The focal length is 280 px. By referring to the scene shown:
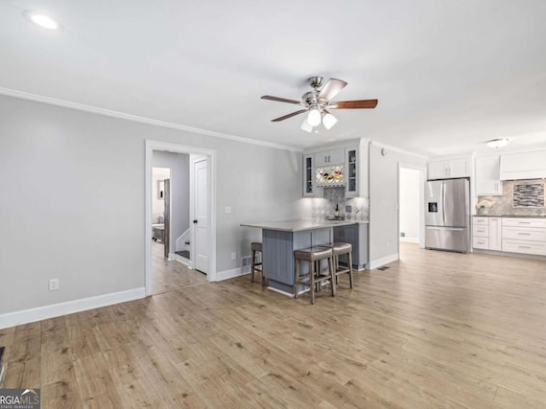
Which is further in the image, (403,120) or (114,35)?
(403,120)

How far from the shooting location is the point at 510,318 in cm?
291

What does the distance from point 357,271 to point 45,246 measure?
455 centimetres

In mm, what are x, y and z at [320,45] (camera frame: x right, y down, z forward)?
(362, -1188, 2045)

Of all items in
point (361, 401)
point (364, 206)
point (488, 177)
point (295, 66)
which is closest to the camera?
point (361, 401)

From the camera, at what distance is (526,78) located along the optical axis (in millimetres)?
2515

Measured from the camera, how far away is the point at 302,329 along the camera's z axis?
2.80m

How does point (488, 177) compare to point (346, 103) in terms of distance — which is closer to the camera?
point (346, 103)

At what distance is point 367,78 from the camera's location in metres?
2.56

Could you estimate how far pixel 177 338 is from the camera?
8.89ft

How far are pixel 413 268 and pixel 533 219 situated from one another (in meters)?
3.06

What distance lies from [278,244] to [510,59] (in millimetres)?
3133

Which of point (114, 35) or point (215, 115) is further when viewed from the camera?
point (215, 115)

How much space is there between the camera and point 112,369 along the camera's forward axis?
2.23 meters

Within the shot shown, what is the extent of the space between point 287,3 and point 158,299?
3.68m

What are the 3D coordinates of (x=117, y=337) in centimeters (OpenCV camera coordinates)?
(-149, 129, 275)

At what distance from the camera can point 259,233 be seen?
17.2 feet

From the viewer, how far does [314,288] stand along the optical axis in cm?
367

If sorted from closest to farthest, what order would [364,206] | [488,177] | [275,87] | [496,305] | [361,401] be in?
[361,401], [275,87], [496,305], [364,206], [488,177]

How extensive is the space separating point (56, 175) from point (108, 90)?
47.2 inches

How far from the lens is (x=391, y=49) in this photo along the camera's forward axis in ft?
6.80

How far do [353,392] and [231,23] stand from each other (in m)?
2.60

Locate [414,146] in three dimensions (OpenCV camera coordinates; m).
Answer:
(2.97, -1.23, 5.66)
